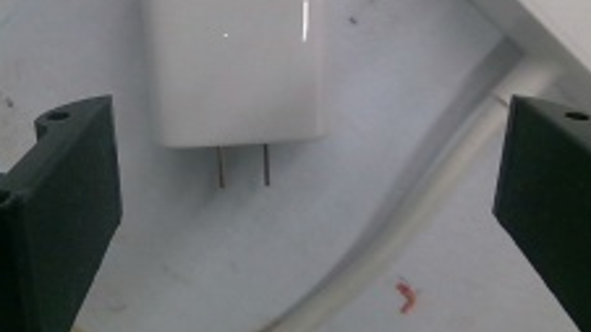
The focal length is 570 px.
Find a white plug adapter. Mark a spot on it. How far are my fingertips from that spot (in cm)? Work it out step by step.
Where the fingertips would meet: pixel (307, 166), depth ≈ 11.4 cm
White plug adapter: pixel (234, 3), depth ≈ 13.7 cm
Forward = object depth − fingertip depth = 13.7 − 11.4 = 2.3 cm
Right of the fingertips ≈ -1.6 cm
Down from the fingertips ≈ -3.7 cm
Total distance = √(forward² + right² + down²) = √(2.3² + (-1.6)² + (-3.7)²) = 4.6 cm
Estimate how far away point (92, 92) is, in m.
0.169
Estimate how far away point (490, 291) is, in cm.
18.9
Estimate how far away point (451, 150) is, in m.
0.168
